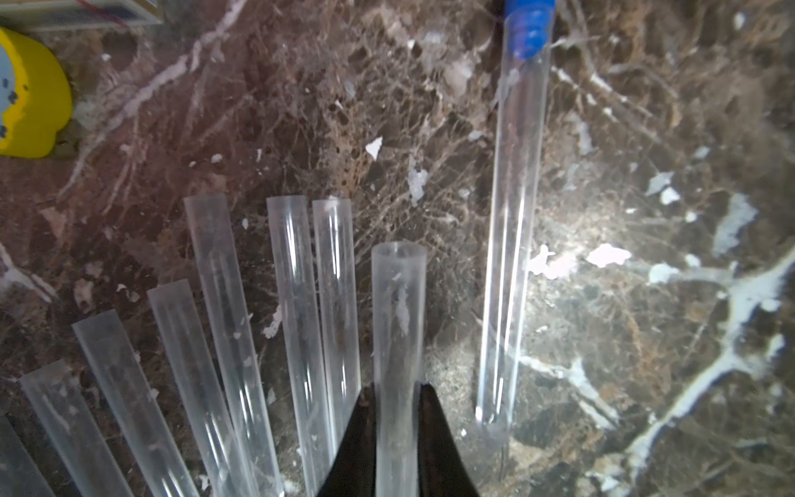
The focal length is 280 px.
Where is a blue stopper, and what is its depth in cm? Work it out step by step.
Pixel: (529, 25)
Opposite edges: (508, 30), (551, 30)
Span in the image = 551 − 508 = 43 px
Physical span ≈ 1.4 cm
Depth = focal length × physical span / span in the image = 280 × 1.4 / 43 = 9.1 cm
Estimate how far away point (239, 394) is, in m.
0.14
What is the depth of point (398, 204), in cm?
11.6
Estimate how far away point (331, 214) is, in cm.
11.9
